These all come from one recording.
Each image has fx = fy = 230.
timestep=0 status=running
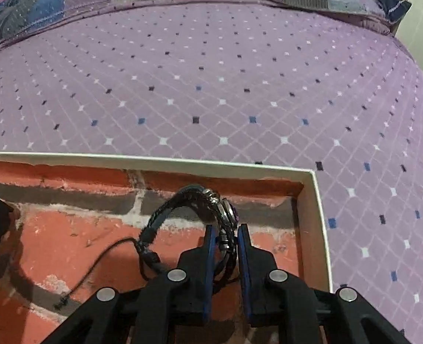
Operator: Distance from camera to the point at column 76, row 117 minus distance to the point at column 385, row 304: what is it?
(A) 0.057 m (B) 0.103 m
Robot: B
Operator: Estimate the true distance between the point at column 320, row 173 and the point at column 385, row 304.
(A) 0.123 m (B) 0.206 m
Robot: A
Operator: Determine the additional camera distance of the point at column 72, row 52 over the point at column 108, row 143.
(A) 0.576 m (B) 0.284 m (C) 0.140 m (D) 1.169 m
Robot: C
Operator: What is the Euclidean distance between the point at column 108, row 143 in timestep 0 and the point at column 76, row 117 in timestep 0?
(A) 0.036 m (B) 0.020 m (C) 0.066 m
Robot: C
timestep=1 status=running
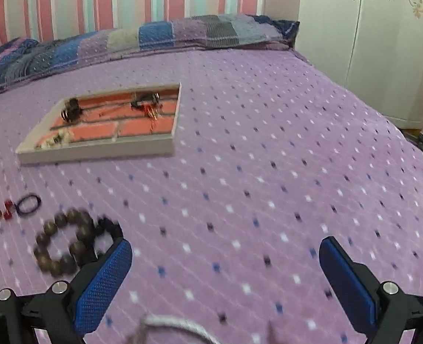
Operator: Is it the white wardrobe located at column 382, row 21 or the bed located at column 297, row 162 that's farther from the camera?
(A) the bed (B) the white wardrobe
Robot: B
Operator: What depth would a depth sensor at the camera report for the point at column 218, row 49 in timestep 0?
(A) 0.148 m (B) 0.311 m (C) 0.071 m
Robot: B
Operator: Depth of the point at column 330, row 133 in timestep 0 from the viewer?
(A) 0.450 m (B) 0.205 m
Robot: B
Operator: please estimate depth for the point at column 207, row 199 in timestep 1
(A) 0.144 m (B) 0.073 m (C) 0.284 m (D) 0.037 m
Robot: C
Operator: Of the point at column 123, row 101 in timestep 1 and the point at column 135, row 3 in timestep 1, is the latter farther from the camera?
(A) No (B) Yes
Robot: B
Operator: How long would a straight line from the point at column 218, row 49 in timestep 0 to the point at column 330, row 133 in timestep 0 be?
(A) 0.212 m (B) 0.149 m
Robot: A
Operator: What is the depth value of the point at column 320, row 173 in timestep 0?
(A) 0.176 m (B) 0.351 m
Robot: A
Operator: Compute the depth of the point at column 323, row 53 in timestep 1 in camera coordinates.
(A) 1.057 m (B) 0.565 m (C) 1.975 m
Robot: A
